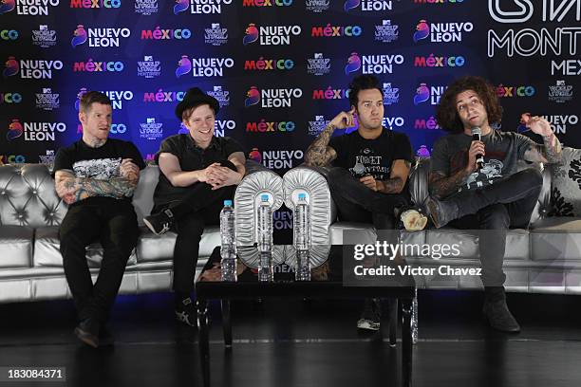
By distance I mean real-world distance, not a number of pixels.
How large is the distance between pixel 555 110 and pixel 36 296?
3.67m

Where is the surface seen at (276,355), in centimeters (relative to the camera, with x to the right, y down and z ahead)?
(-6, 69, 319)

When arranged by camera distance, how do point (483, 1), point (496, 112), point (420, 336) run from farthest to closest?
point (483, 1)
point (496, 112)
point (420, 336)

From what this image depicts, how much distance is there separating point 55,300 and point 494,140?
99.5 inches

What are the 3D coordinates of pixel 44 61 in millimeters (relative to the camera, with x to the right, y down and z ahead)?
(-1764, -948, 5355)

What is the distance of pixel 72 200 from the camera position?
3893 mm

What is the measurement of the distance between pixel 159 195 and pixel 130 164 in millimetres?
226

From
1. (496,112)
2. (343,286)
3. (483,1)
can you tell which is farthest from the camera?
(483,1)

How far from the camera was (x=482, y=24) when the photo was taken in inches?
206

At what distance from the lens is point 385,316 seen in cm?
362

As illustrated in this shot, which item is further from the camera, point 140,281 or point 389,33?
point 389,33

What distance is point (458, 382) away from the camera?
9.31 ft

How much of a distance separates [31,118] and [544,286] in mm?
3697

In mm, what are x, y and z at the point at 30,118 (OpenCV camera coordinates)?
(-1879, -546, 5410)

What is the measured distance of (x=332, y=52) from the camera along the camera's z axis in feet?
17.5

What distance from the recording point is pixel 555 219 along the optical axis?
417 centimetres

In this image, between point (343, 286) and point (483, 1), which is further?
point (483, 1)

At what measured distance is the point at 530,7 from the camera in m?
5.18

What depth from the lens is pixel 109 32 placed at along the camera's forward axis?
5340mm

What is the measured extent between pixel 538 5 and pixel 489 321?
2607 mm

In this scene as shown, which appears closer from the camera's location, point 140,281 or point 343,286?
point 343,286

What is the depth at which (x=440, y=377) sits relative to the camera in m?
2.90

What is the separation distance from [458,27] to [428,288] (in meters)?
2.14
